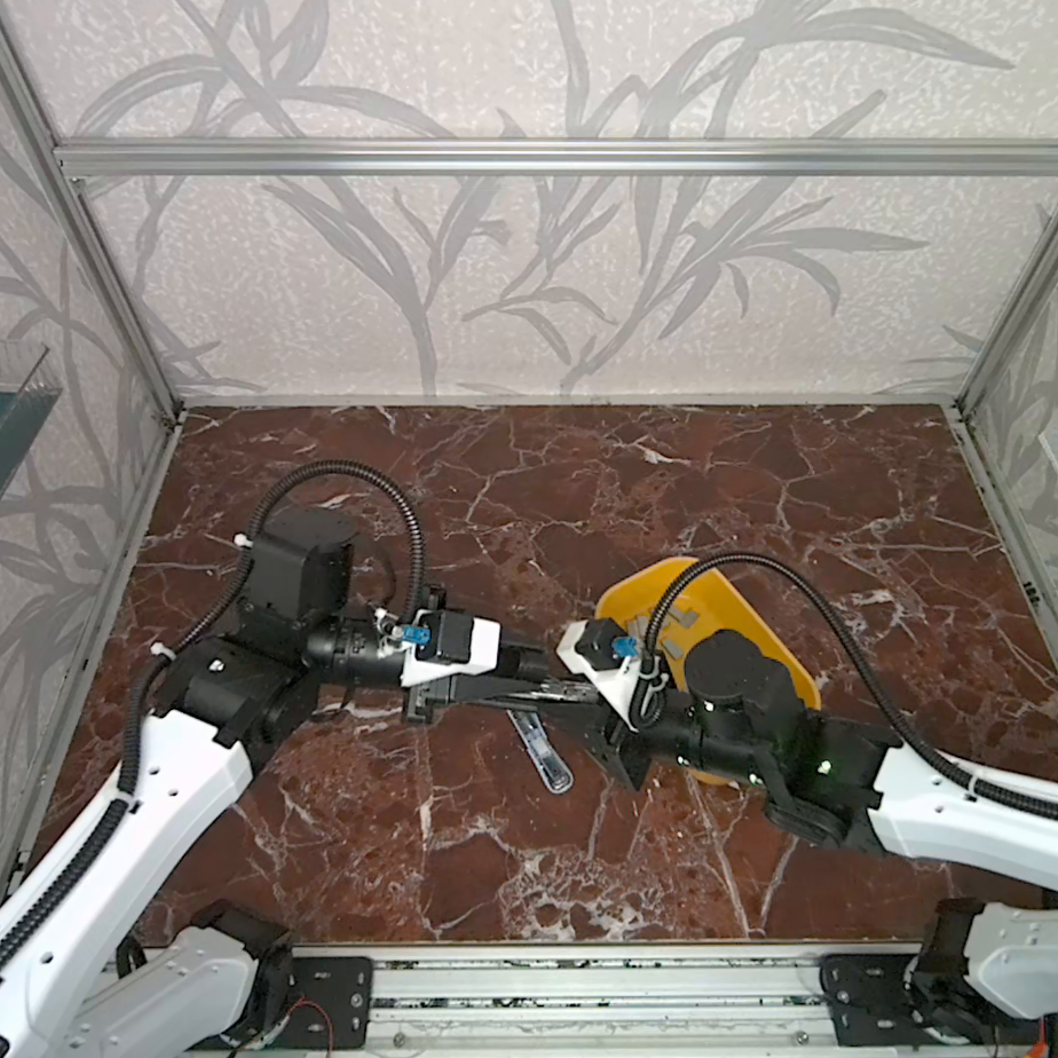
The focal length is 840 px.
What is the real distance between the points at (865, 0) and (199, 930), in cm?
104.7
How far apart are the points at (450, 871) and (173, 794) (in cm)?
42.7
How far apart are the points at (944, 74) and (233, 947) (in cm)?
108.1
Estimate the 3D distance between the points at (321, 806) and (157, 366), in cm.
67.5
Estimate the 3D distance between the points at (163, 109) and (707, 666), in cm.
83.0
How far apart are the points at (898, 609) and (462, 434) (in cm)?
61.4
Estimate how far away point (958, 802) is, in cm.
52.7
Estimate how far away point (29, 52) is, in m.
0.878
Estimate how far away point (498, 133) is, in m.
0.968
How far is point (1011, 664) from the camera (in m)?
0.977
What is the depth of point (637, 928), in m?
0.802
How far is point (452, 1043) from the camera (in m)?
0.745
